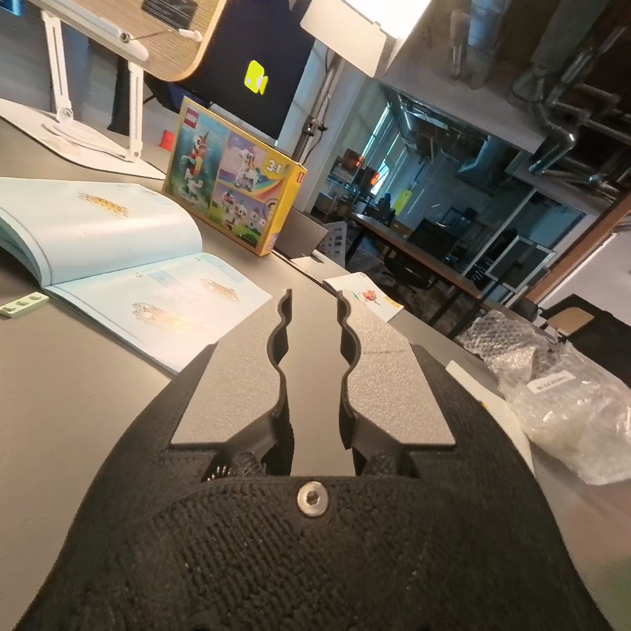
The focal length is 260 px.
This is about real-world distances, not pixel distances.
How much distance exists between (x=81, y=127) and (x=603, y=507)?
3.208 feet

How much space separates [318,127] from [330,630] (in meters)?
0.791

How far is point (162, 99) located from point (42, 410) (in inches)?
64.78

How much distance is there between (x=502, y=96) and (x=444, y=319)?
326.4 cm

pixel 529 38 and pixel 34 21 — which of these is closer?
pixel 34 21

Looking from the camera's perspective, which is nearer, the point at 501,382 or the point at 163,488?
the point at 163,488

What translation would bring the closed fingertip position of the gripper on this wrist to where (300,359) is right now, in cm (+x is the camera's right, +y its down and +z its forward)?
(-1.4, 5.7, 10.7)

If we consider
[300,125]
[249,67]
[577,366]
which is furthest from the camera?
[300,125]

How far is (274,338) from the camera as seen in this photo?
0.099 metres

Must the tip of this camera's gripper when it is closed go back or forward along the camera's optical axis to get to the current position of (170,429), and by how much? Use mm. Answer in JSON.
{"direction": "back", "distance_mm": 86}

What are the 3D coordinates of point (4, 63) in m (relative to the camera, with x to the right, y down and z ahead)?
(-2.072, -1.679, 1.762)

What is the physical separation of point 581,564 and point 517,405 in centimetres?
18.5

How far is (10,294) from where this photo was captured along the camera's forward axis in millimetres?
171

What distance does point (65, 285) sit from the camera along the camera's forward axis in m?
0.194

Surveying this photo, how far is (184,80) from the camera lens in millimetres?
1347

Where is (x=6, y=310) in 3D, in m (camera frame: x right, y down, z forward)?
(-0.184, -0.003, 0.158)

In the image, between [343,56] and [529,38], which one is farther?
[529,38]

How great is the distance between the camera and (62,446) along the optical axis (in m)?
0.123

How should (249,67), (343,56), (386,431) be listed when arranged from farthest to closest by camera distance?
(249,67) > (343,56) > (386,431)

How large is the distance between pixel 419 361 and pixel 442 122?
6312mm

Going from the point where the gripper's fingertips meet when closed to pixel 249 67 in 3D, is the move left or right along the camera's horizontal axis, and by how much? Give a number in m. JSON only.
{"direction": "left", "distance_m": 0.388}

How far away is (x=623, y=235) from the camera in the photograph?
192.35 inches

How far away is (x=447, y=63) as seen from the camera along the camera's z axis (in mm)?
3898

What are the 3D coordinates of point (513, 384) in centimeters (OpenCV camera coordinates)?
(33.2, 11.6, 44.4)

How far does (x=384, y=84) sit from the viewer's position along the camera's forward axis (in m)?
4.345

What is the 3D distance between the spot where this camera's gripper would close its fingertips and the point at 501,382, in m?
0.465

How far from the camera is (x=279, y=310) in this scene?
0.378 feet
